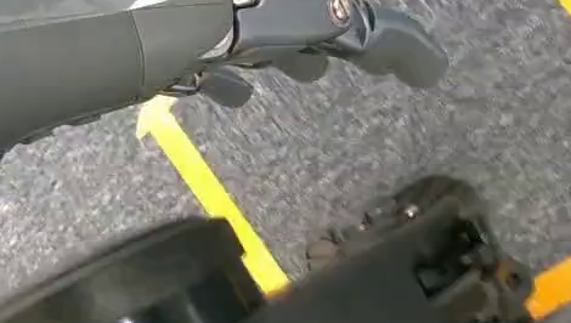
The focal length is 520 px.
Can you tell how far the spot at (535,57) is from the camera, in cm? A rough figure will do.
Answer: 39 cm
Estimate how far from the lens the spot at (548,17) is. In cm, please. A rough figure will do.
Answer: 39 cm
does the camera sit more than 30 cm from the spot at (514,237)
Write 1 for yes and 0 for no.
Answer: 1
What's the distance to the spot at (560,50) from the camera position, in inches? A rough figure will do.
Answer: 15 in
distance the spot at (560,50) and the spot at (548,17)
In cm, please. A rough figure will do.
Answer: 3 cm
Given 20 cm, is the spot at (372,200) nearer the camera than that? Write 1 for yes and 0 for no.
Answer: 0
